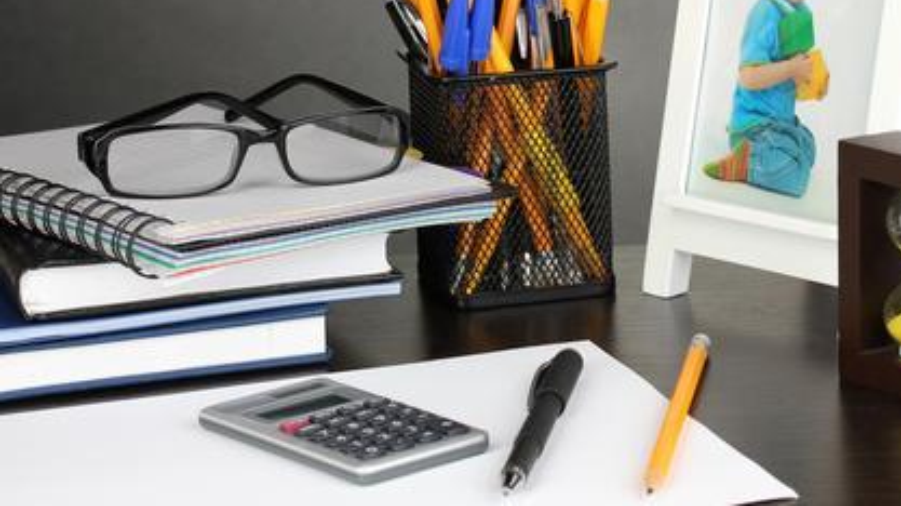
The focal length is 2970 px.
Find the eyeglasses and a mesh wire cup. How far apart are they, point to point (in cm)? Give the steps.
Eyeglasses: at (230, 143), depth: about 123.7 cm
Mesh wire cup: at (541, 176), depth: about 124.0 cm
Gap across the image: about 13.0 cm
Depth gap = 124.0 - 123.7 = 0.3 cm
Straight-line distance = sqrt(gap across the image^2 + depth gap^2) = sqrt(13.0^2 + 0.3^2) = 13.0 cm
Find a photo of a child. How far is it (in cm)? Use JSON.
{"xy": [791, 29], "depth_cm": 124.7}
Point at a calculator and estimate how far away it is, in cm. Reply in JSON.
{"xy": [344, 431], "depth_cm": 104.2}
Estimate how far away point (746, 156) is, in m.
1.261
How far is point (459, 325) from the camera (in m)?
1.218
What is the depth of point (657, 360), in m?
1.167
